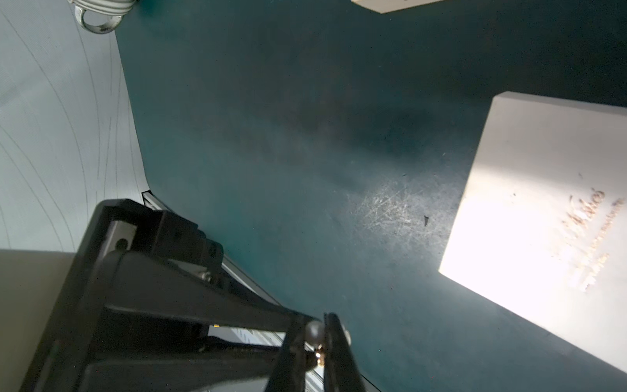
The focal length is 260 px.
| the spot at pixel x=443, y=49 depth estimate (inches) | 6 |
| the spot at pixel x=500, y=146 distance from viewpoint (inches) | 5 |
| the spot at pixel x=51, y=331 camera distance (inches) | 4 |
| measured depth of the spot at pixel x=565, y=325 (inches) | 5 |
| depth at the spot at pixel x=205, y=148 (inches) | 14 |
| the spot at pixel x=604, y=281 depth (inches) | 4 |
